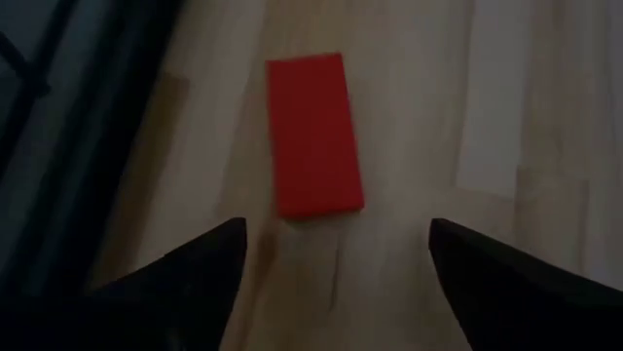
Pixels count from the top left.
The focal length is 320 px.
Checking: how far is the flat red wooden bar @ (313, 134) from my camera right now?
About 11.8cm.
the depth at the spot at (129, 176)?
Roughly 13.5cm from the viewpoint.
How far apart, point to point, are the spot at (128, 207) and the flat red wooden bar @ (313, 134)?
I get 8.5cm.
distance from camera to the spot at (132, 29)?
It's 13.5cm away.
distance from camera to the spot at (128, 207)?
13.2cm from the camera.
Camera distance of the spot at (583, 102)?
Approximately 12.9cm.
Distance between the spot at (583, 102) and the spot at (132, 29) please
Around 19.3cm, point to point.
